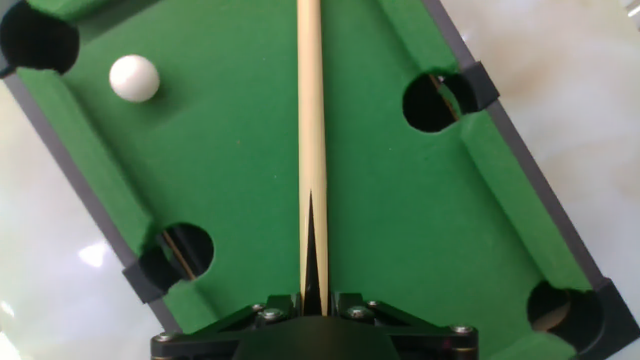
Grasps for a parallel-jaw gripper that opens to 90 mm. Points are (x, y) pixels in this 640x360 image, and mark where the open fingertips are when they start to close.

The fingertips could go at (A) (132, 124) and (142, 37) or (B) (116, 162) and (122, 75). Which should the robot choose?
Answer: A

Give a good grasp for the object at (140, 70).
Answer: [[125, 119], [157, 43]]

